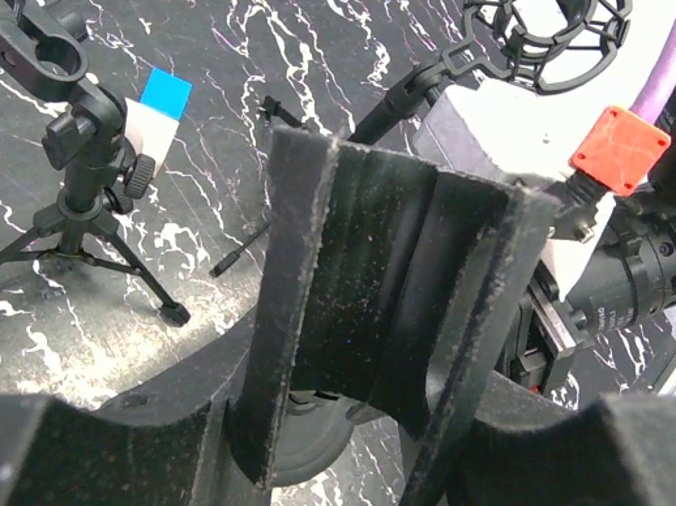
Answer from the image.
[INFO] measured depth of pixel (192,389) (m): 0.081
[INFO] camera depth of pixel (521,240) (m): 0.066
[INFO] pixel (245,73) z-depth (m): 0.488
[INFO] pixel (672,69) distance from lens (m): 0.134
[INFO] Euclidean pixel (505,123)–pixel (192,389) (m): 0.119
[INFO] range delta pixel (379,5) minus pixel (505,123) (m): 0.466
